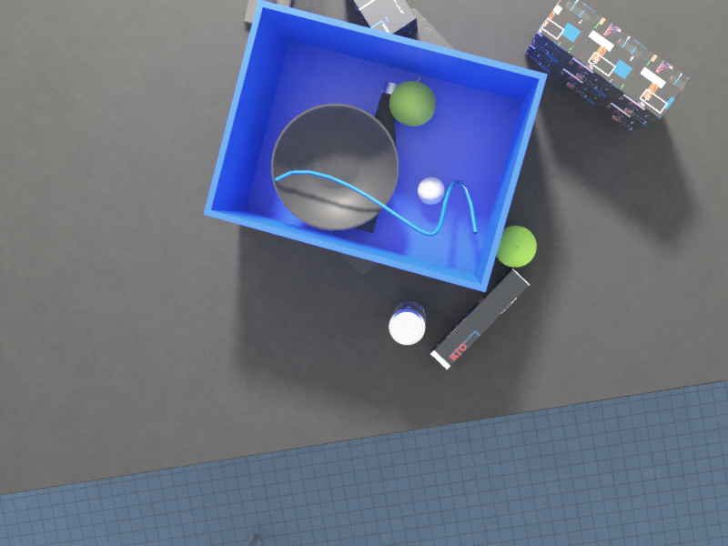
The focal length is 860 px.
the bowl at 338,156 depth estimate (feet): 4.3
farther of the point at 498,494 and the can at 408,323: point at 498,494
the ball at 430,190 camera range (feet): 4.4
